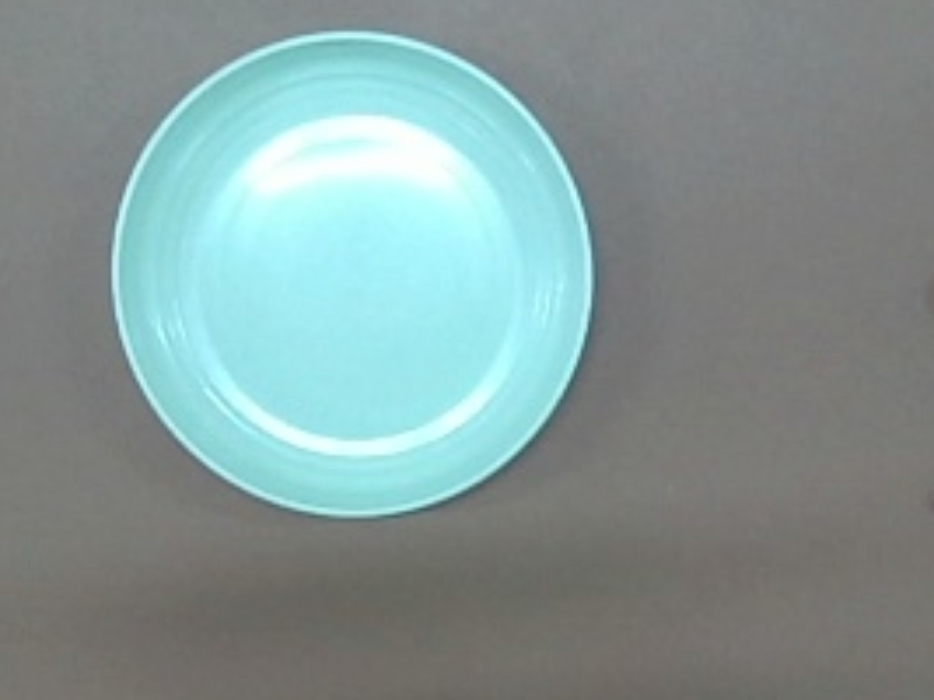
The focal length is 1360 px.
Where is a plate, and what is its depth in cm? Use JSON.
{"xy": [351, 236], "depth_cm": 57.1}
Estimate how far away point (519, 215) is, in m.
0.57
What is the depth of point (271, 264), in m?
0.57
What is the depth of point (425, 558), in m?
0.60
